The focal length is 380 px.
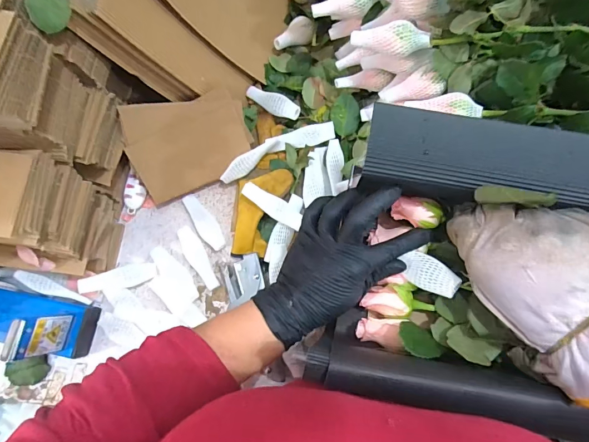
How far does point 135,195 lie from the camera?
51.9 cm

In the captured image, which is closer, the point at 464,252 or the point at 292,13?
the point at 464,252

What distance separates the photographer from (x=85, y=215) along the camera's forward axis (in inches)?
17.03

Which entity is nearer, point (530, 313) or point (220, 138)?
point (530, 313)

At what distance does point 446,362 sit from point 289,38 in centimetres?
43.3

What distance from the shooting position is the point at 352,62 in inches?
18.63

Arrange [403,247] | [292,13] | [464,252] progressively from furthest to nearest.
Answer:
[292,13] > [403,247] > [464,252]

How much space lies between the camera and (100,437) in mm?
251

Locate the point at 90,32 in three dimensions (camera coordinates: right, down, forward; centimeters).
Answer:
(-19.8, -18.4, 37.9)

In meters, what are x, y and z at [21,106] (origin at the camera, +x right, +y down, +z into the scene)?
(-0.228, -0.096, 0.329)

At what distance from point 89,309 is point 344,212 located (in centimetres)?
36.6

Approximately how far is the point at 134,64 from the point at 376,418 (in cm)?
41.7

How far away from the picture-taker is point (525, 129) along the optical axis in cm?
31.2

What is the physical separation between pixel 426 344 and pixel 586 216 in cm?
15.6

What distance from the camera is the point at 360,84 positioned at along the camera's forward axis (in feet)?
1.53

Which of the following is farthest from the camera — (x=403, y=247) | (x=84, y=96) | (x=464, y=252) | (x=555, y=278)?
(x=84, y=96)

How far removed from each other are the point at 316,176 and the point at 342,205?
15.8cm

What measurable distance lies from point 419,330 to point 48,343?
394mm

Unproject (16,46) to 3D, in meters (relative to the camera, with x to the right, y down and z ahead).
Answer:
(-0.224, -0.141, 0.318)

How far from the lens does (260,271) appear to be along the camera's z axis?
18.61 inches

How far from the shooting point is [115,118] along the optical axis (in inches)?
17.94

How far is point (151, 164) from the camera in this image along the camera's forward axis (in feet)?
1.56

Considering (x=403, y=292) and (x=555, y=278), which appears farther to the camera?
(x=403, y=292)
